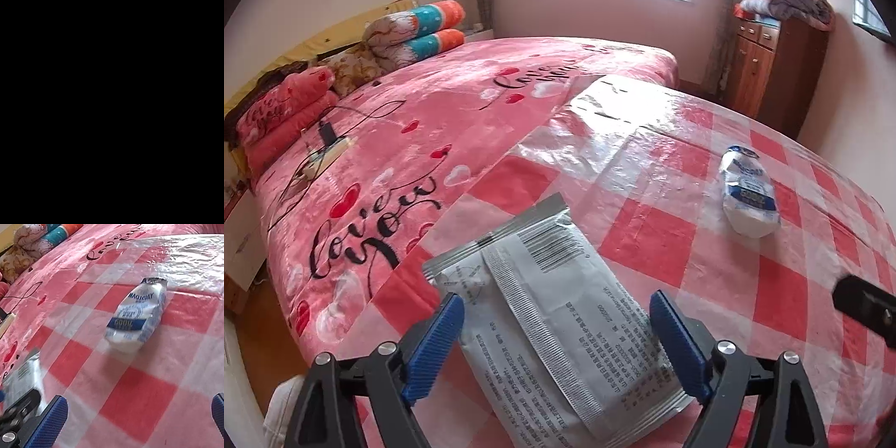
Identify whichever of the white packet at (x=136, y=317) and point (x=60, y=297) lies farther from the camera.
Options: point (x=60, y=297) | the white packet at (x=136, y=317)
point (x=60, y=297)
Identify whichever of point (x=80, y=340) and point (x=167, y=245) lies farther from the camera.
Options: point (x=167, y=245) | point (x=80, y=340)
point (x=167, y=245)
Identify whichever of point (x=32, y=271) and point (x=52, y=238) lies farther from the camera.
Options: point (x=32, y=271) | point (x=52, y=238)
point (x=52, y=238)
